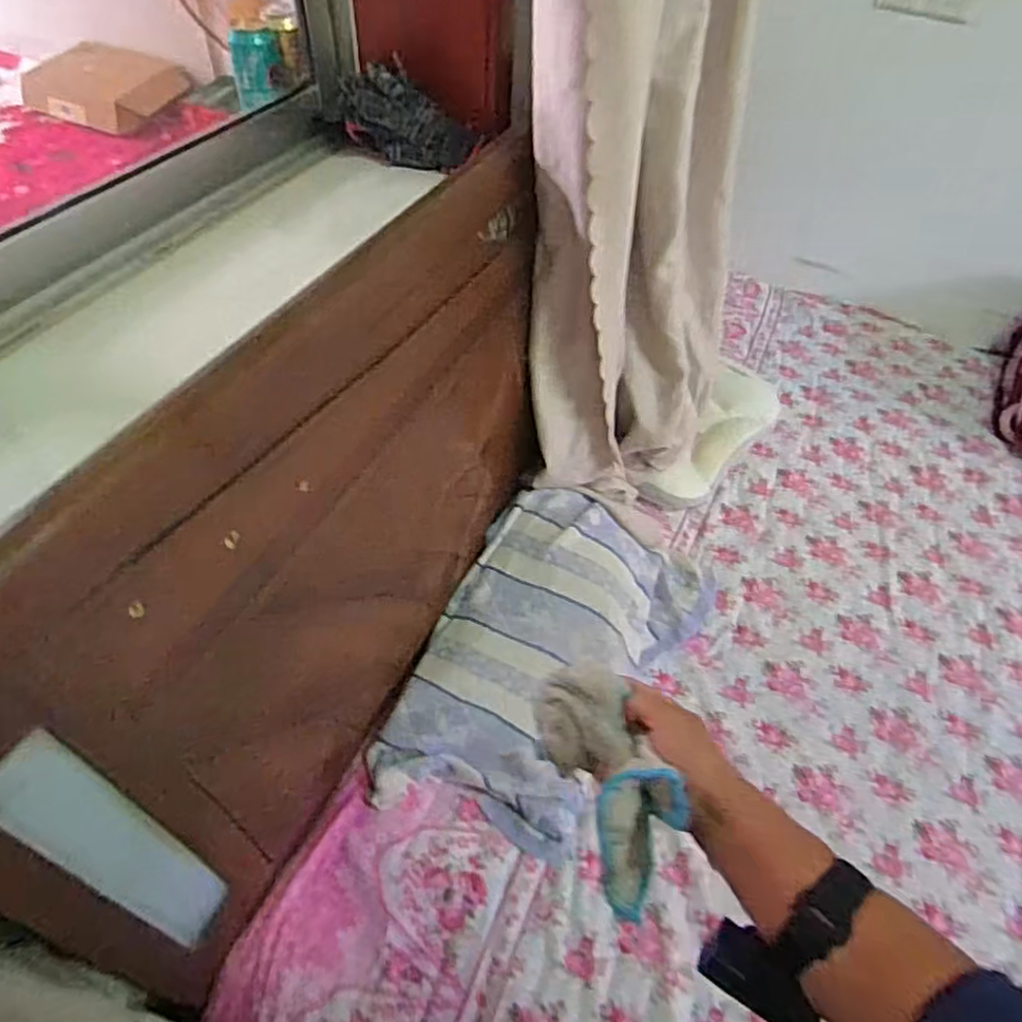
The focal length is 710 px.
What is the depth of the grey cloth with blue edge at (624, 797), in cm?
47.3
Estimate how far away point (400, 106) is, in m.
0.95
